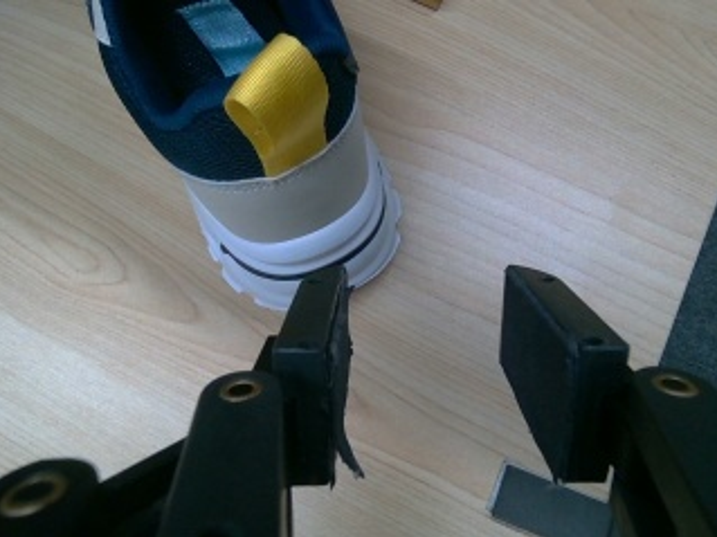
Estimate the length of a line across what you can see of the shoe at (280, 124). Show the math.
Actual size ~ 5.8 cm
Opposite edges: (170, 160), (356, 100)
Apparent size = sqrt((356 - 170)**2 + (160 - 100)**2) = 195 px
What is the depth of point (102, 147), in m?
0.23
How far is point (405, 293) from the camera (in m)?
0.21
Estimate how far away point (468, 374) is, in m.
0.20
